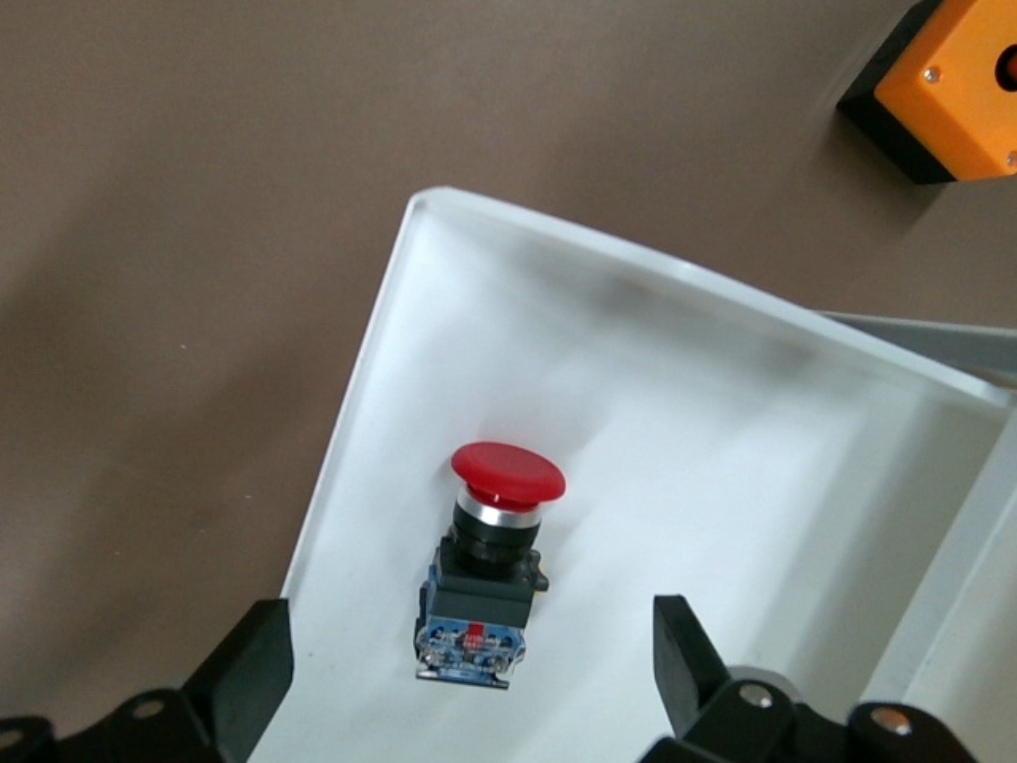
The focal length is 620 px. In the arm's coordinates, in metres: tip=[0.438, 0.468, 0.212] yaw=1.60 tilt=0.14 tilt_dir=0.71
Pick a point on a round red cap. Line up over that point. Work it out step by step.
Round red cap: pixel (510, 477)
Going straight down, the gripper lands at: (467, 535)
Offset right in the image ≈ 0.016 m
Offset up in the image ≈ 0.020 m
Image right, in the arm's axes = (cos(yaw), sin(yaw)) = (cos(1.60), sin(1.60)) = (-0.029, 1.000)
Image up, in the arm's axes = (-sin(yaw), cos(yaw)) = (-1.000, -0.029)
Move = offset right · image right + offset up · image up = 0.016 · (-0.029, 1.000) + 0.020 · (-1.000, -0.029) = (-0.020, 0.015) m
Target = tip + move = (0.438, 0.468) + (-0.020, 0.015) = (0.418, 0.483) m
Length of the move = √((-0.020)² + 0.015²) = 0.025 m
Lined up before the move (within 0.02 m)? 0.025 ≥ 0.02, so no
